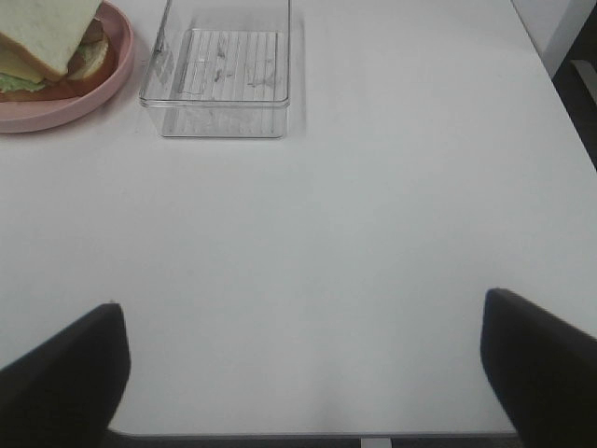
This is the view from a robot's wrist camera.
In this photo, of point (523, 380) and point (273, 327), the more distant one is point (273, 327).
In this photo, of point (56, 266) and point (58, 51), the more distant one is point (58, 51).
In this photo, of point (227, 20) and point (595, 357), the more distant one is point (227, 20).
